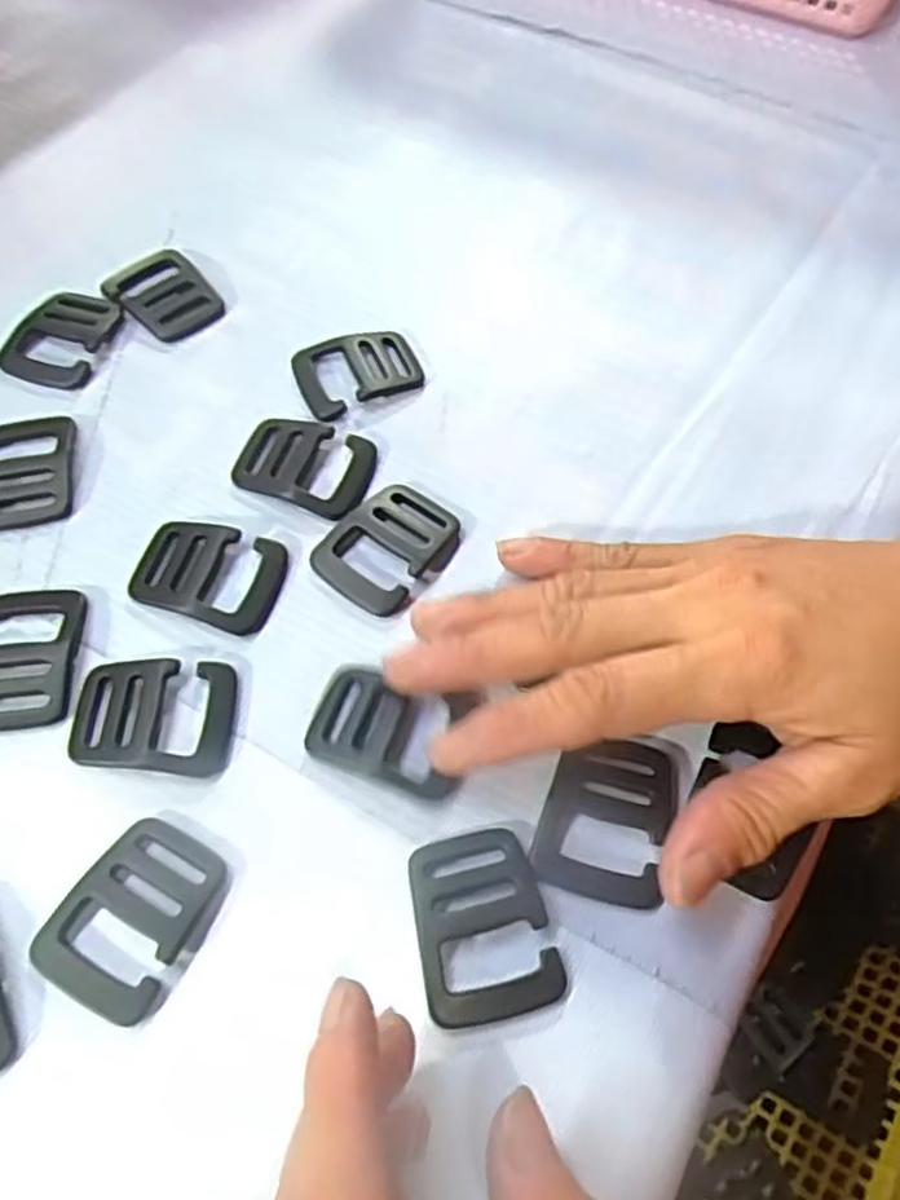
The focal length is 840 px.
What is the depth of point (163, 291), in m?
0.307
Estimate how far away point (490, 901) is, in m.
0.202
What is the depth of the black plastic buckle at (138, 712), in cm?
23.0
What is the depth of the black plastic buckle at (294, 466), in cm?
27.2
